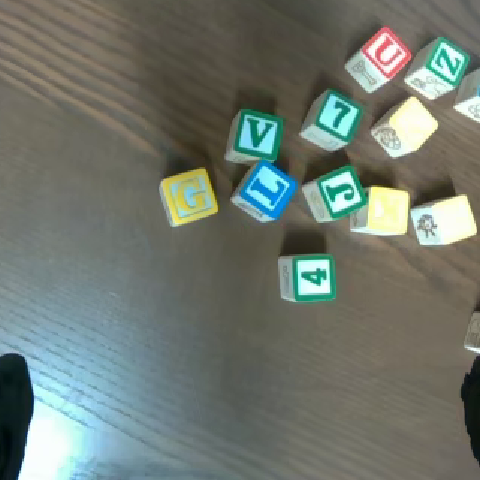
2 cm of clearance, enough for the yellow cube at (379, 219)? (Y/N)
N
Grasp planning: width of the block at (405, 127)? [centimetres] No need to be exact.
Around 4 cm across.
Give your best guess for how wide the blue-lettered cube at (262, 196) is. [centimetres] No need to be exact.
About 3 cm across.
